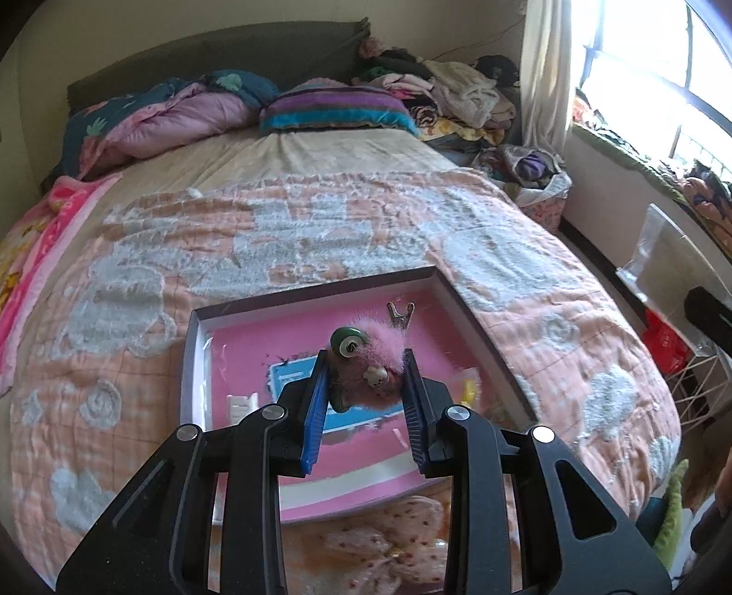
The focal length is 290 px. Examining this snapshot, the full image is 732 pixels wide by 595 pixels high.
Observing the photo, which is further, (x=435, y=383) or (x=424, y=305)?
(x=424, y=305)

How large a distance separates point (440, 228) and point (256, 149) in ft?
2.132

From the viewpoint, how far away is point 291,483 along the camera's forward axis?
0.199m

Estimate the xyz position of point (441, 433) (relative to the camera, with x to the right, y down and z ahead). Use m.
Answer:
(0.021, 0.039, 0.074)

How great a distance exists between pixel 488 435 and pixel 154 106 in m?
1.307

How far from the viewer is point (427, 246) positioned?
44.6cm

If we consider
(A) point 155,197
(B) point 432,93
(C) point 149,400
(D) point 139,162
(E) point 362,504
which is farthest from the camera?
(B) point 432,93

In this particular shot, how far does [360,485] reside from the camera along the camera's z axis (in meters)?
0.203

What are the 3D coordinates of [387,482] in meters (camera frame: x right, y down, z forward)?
(0.018, 0.156, 0.205)

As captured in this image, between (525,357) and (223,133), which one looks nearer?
(525,357)

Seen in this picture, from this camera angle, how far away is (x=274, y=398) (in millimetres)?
254

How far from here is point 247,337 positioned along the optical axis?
300 mm

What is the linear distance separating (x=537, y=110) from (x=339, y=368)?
6.271 ft

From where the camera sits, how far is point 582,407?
255mm

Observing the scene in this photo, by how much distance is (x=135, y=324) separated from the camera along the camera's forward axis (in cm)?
28.8

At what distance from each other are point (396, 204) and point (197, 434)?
537 millimetres

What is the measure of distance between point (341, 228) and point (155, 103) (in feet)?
3.404

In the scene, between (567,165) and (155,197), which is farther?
(567,165)

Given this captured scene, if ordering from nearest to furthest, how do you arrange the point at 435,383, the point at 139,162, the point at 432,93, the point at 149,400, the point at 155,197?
the point at 435,383
the point at 149,400
the point at 155,197
the point at 139,162
the point at 432,93

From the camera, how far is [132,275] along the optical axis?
1.136ft

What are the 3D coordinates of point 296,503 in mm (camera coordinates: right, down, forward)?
(-56, 170, 186)

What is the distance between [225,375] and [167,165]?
0.882 m

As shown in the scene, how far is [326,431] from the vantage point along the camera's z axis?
0.776 ft
